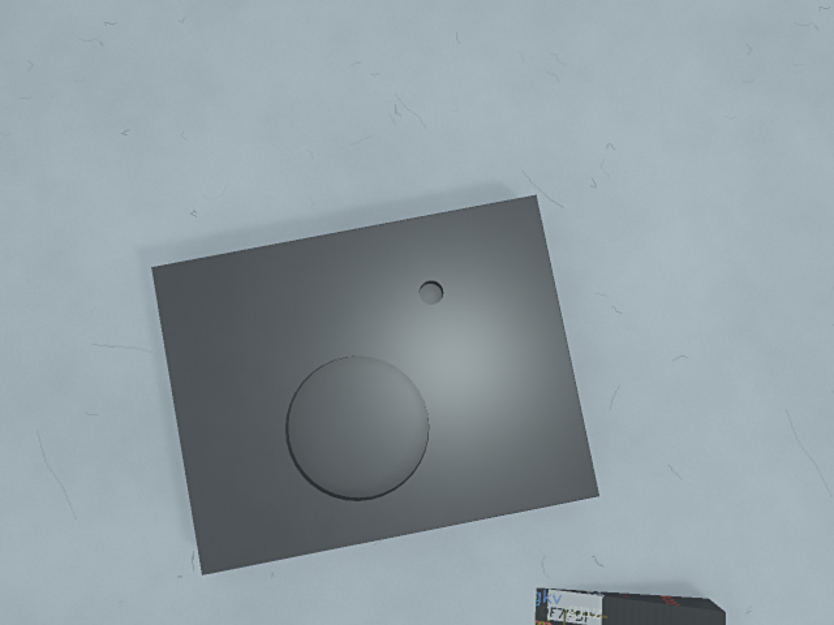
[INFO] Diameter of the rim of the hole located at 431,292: 0.9 centimetres
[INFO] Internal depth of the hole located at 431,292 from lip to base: 1.1 centimetres
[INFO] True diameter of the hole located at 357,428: 5.4 centimetres
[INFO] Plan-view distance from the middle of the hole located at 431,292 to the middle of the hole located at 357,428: 5.9 centimetres
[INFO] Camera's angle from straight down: 4°
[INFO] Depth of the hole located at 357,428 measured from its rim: 0.6 centimetres
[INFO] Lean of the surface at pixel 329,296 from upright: 90°
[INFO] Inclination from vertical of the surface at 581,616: 78°
